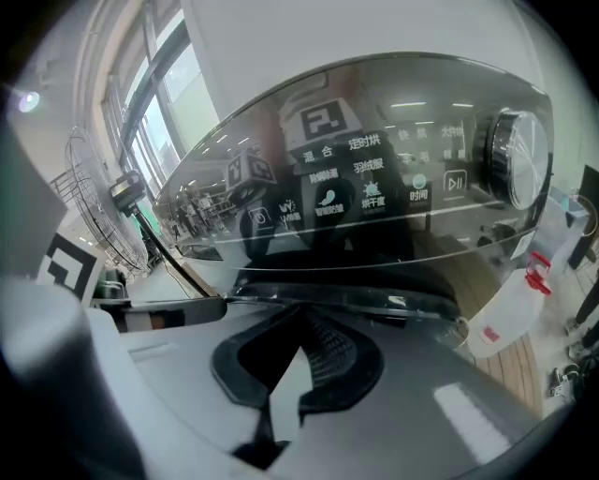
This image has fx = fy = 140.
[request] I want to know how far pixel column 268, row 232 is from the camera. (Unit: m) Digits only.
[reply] 0.126
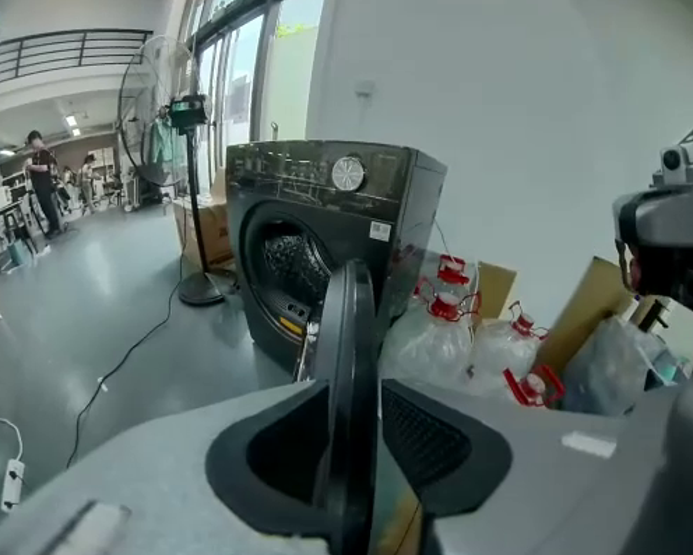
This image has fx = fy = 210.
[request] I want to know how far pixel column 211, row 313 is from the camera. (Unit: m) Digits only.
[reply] 1.079
